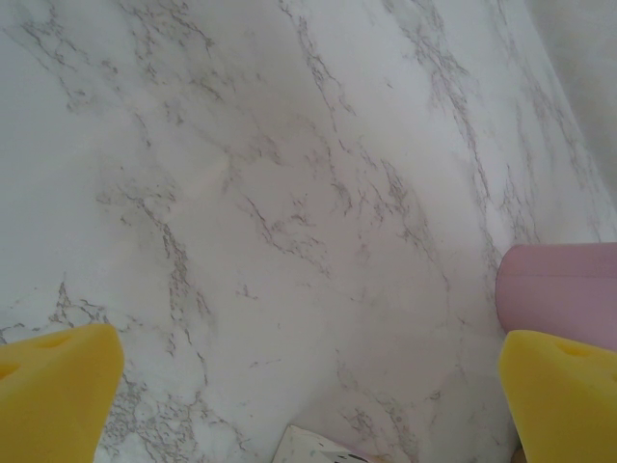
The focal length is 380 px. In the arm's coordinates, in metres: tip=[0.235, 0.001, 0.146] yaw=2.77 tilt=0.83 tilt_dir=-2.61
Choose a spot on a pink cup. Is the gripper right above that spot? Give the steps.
Pink cup: at (553, 289)
Spot straight below the gripper: (172, 305)
Error right in the picture: about 0.314 m
Error up in the picture: about 0.006 m
Picture right, in the arm's axes = (cos(yaw), sin(yaw)) = (cos(2.77), sin(2.77)) = (-0.932, 0.363)
Picture up, in the arm's axes = (-sin(yaw), cos(yaw)) = (-0.363, -0.932)
Move = error right * picture right + error up * picture up = 0.314 * (-0.932, 0.363) + 0.006 * (-0.363, -0.932) = (-0.295, 0.108) m
Target = tip + move = (0.235, 0.001) + (-0.295, 0.108) = (-0.060, 0.109) m
Distance to move = sqrt((-0.295)^2 + 0.108^2) = 0.314 m
Lined up (within 0.02 m)? 0.314 >= 0.02, so no
